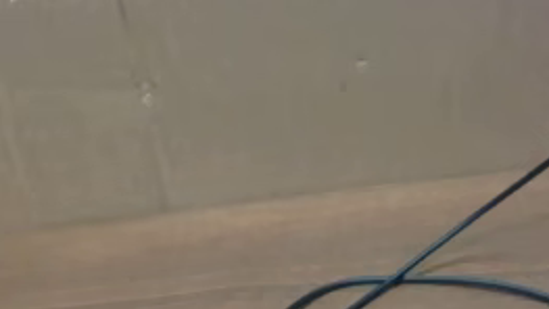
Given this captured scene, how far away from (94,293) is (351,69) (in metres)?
0.287

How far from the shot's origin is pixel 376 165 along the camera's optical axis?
628 mm

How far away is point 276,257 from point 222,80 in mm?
172

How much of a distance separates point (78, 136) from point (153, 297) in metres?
0.208

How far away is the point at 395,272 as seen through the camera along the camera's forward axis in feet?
1.589

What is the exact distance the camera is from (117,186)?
649 millimetres

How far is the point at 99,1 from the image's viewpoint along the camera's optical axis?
0.595 meters

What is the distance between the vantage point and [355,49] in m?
0.596

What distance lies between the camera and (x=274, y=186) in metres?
0.640

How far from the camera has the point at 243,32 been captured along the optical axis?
0.597 metres

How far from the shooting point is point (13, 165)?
649 millimetres

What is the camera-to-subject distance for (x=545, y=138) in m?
0.611

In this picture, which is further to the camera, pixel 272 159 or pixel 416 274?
pixel 272 159

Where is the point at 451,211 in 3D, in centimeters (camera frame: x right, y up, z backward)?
(13.9, -4.7, -56.0)

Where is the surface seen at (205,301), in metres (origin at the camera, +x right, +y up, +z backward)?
(-0.051, -0.107, -0.484)

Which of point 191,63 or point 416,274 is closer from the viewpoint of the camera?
point 416,274

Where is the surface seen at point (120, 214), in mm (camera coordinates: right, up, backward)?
(-154, -59, -657)

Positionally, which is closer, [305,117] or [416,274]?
[416,274]

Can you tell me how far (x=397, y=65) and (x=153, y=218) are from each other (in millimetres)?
260

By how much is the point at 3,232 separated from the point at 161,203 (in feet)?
0.572

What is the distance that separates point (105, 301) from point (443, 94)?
331mm
